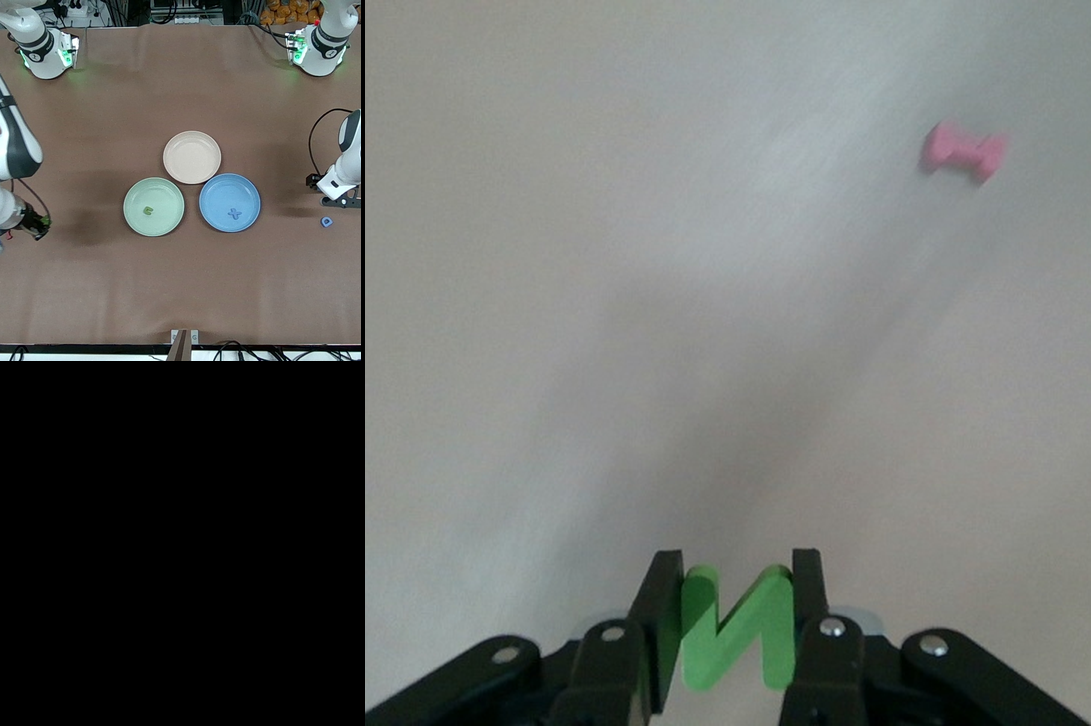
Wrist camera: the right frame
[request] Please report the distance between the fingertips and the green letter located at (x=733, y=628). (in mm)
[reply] 17 mm
